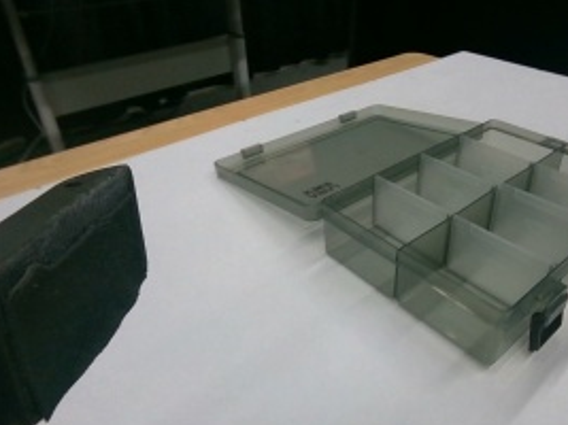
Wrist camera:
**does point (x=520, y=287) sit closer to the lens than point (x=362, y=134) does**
yes

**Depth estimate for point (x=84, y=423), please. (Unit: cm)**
22.1

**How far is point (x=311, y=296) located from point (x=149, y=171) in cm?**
21.3

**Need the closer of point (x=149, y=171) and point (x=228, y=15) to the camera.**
point (x=149, y=171)

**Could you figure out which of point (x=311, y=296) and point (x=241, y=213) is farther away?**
point (x=241, y=213)

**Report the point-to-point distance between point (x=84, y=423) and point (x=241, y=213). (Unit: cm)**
17.3

